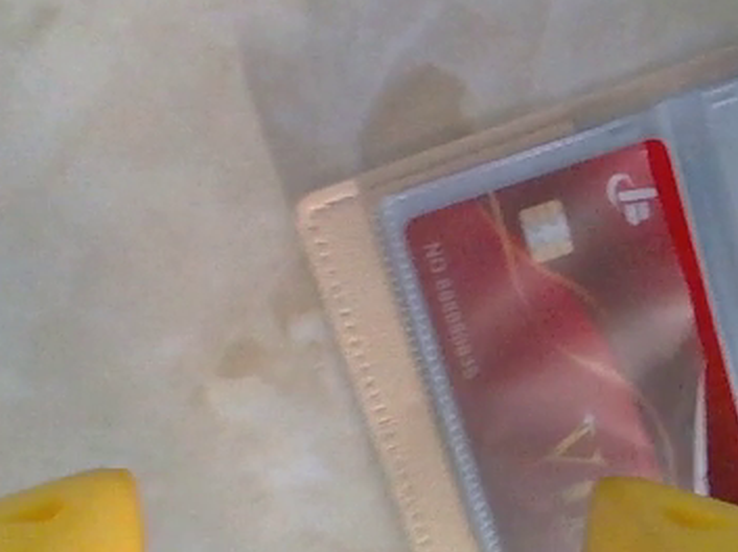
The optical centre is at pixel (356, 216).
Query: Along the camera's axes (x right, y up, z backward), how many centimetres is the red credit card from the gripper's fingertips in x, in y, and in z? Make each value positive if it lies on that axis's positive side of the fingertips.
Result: [3.9, 2.0, -6.5]
